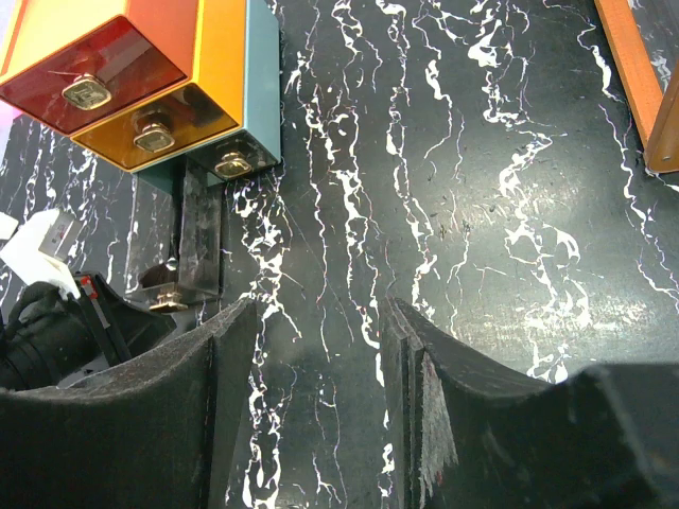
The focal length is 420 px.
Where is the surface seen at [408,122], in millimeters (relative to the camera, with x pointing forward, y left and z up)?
(430, -71, 141)

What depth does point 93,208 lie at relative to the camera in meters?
0.62

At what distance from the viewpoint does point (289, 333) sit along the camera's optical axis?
412mm

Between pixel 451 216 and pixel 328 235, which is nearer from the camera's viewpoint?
pixel 451 216

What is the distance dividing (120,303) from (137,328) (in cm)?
3.3

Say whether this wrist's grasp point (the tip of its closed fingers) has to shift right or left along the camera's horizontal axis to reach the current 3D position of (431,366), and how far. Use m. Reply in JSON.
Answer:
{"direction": "right", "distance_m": 0.026}

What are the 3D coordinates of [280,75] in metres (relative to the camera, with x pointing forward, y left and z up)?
(0.536, 0.077, 0.236)

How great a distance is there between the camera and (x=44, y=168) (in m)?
0.72

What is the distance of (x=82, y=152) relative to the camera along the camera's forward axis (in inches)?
26.87

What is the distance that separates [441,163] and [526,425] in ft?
1.25

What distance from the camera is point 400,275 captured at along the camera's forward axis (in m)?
0.38

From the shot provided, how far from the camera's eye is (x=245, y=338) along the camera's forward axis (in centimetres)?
12.7

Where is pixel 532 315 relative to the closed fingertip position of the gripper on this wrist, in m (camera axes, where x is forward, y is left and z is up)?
(0.176, -0.158, -0.028)

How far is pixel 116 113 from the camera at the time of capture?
1.268 ft

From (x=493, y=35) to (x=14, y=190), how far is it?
813 millimetres

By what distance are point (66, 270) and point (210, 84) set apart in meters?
0.20

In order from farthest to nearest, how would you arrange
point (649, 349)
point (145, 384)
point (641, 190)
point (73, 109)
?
1. point (73, 109)
2. point (641, 190)
3. point (649, 349)
4. point (145, 384)

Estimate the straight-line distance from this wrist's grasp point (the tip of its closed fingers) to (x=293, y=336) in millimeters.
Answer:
269

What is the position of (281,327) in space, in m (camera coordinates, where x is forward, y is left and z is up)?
(0.418, 0.059, -0.069)

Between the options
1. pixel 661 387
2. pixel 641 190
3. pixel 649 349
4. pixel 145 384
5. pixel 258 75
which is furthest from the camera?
pixel 258 75

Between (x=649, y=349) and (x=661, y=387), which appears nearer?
(x=661, y=387)

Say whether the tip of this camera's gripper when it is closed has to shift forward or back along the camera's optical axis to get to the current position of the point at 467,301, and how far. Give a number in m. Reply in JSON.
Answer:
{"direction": "forward", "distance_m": 0.200}

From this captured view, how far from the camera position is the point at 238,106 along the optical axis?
0.42m

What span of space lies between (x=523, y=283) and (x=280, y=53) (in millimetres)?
428

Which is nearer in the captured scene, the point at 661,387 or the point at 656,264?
the point at 661,387

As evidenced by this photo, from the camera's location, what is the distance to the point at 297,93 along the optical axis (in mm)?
512

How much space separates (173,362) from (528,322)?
0.30 metres
